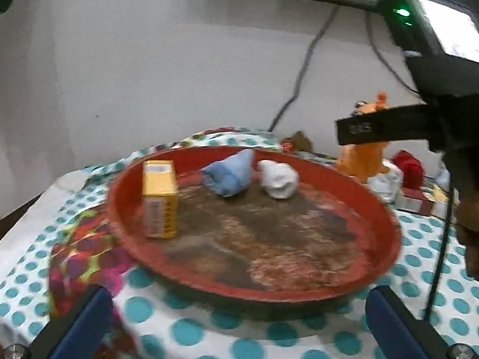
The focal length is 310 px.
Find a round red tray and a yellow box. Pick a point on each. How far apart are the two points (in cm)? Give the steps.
Round red tray: pixel (382, 221), depth ≈ 33.9 cm
Yellow box: pixel (160, 206), depth ≈ 29.0 cm
Offset in the image plane ≈ 24.5 cm
Depth offset = 33.9 − 29.0 = 4.9 cm
Distance = √(offset in the image plane² + depth offset²) = √(24.5² + 4.9²) = 25.0 cm
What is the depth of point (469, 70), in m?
0.148
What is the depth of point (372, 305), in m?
0.102
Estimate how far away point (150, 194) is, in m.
0.282
